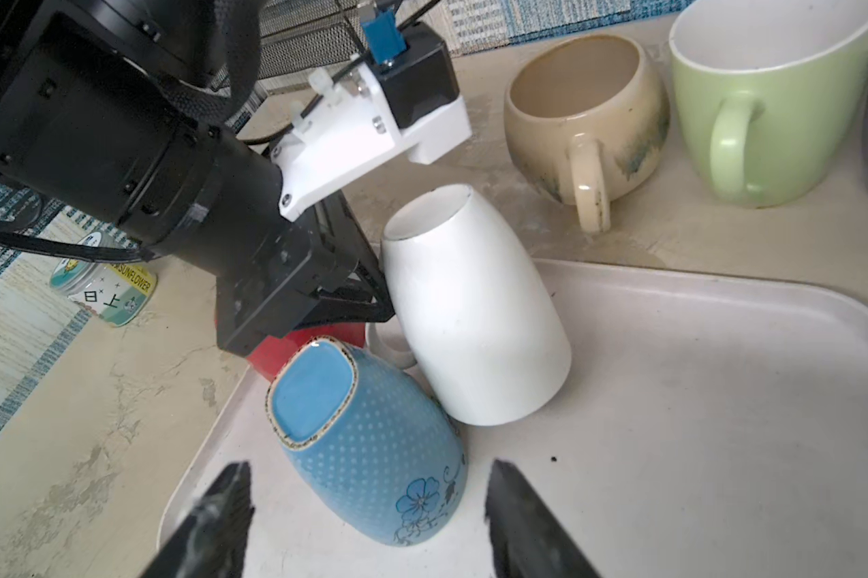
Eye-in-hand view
| the blue mug longest visible dimension | 11.8cm |
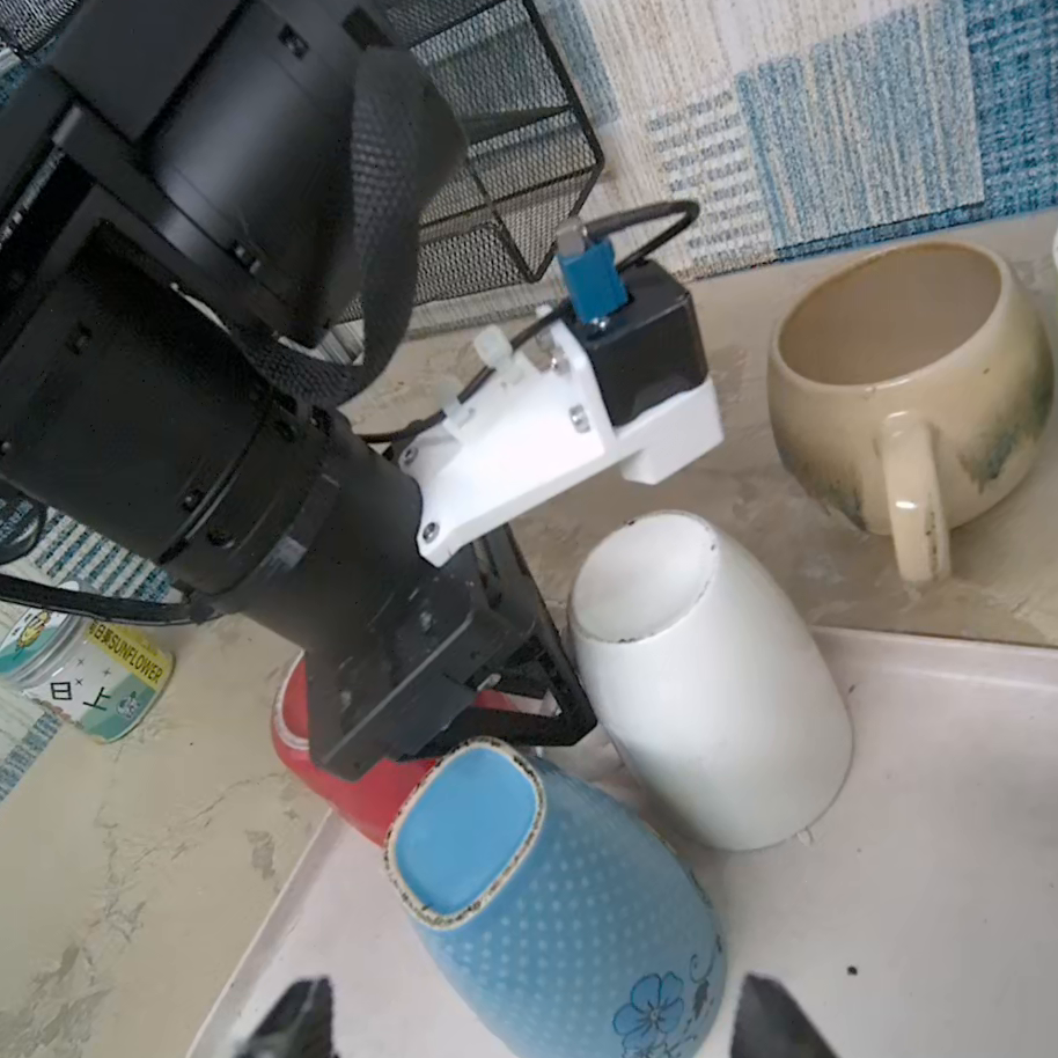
| the white mug at (708, 684) longest visible dimension | 12.1cm |
